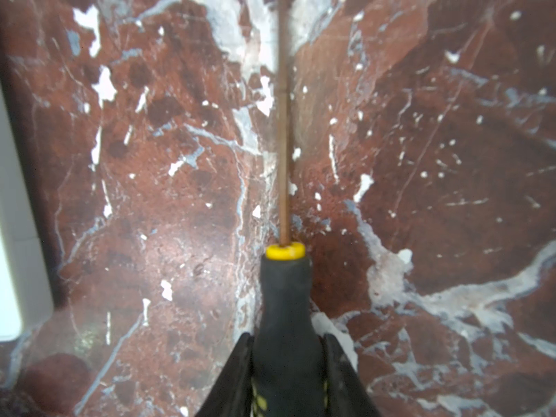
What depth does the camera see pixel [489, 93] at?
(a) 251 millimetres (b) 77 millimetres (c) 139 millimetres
(b)
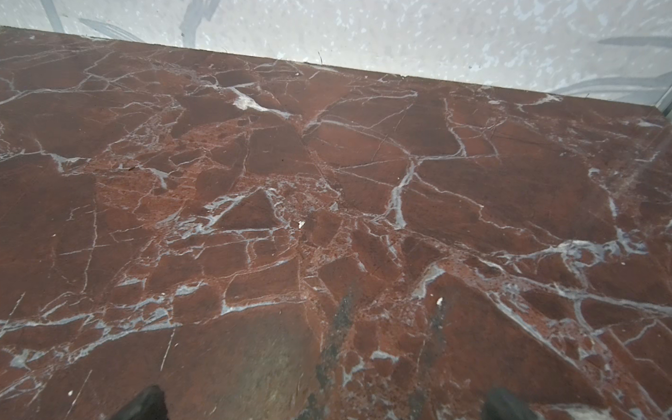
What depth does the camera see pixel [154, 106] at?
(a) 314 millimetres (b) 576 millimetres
(a)
